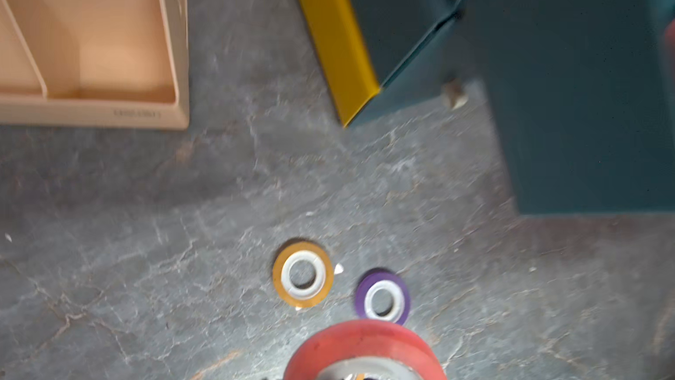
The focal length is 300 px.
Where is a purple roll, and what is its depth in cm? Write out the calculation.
Pixel: (378, 280)
Endpoints: (356, 291), (410, 300)
Apparent size = sqrt((410 - 356)^2 + (300 - 291)^2) = 55 px
Real size ≈ 5.4 cm
Distance = focal length * real size / apparent size = 300 * 5.4 / 55 = 29.5 cm
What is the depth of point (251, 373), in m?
0.26
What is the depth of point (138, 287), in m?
0.24
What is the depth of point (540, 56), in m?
0.11
